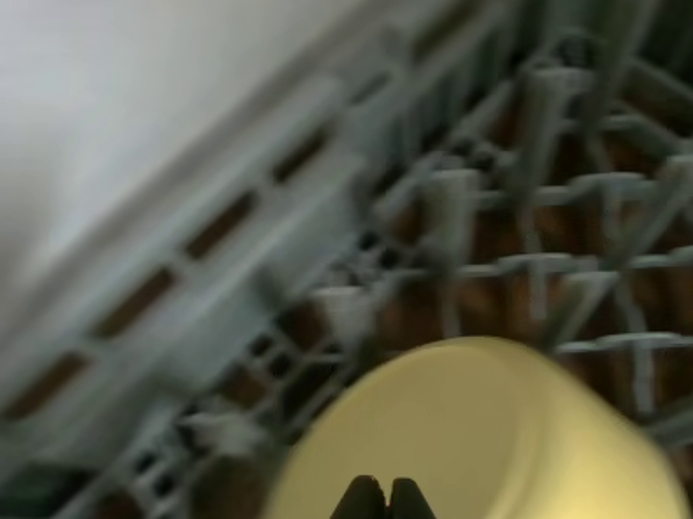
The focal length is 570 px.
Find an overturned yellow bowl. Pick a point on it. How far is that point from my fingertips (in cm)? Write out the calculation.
Where the fingertips would meet: at (379, 505), depth ≈ 9.5 cm
Overturned yellow bowl: at (544, 456), depth ≈ 14.7 cm
Ahead = object depth − fingertip depth = 14.7 − 9.5 = 5.2 cm
Right of the fingertips ≈ 4.3 cm
Down from the fingertips ≈ 0.7 cm
Distance = √(ahead² + right² + down²) = √(5.2² + 4.3² + 0.7²) = 6.8 cm
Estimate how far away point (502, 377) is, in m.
0.16
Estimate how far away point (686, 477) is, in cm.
22.7
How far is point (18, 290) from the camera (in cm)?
22.1
